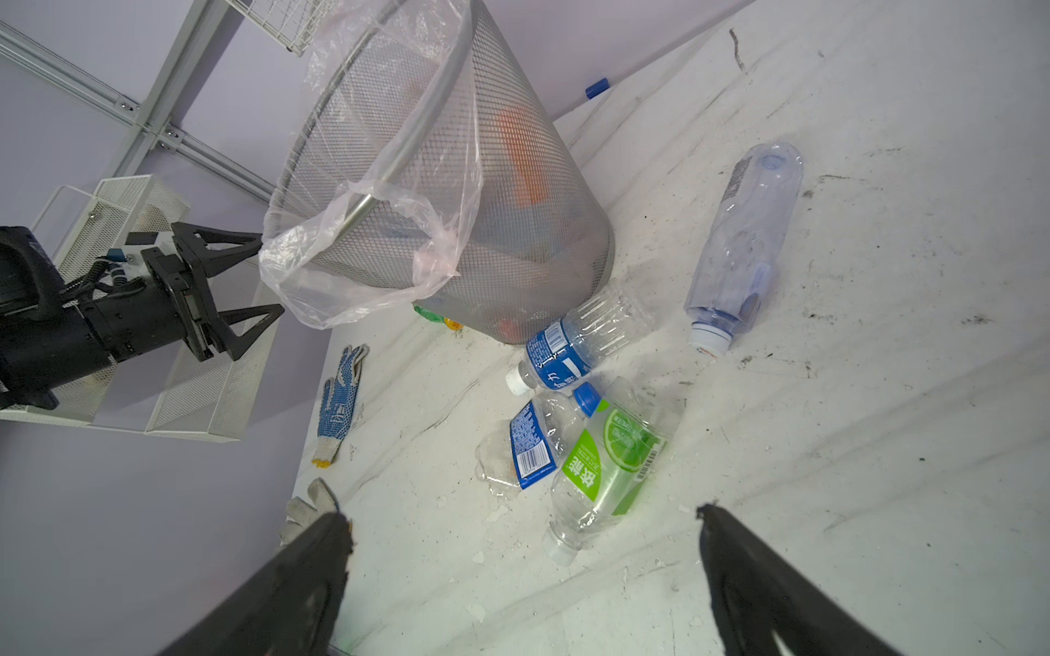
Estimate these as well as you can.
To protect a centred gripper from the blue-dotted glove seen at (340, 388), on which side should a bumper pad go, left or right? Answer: Left.
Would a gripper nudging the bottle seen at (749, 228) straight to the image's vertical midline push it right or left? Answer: Left.
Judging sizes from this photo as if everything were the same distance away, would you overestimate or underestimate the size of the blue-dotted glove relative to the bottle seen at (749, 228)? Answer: Underestimate.
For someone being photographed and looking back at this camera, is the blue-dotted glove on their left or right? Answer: Right.
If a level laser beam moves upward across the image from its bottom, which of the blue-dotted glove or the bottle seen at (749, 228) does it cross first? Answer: The blue-dotted glove.
